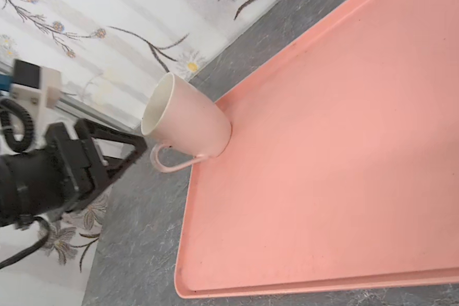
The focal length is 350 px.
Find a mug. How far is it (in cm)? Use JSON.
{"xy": [185, 121], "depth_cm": 42.5}
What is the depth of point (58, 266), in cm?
79.9
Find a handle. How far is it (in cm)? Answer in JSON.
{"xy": [164, 169], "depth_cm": 52.3}
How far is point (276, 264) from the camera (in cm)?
33.2
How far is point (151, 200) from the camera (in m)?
0.630
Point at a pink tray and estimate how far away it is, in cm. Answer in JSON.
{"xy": [410, 162], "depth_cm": 25.6}
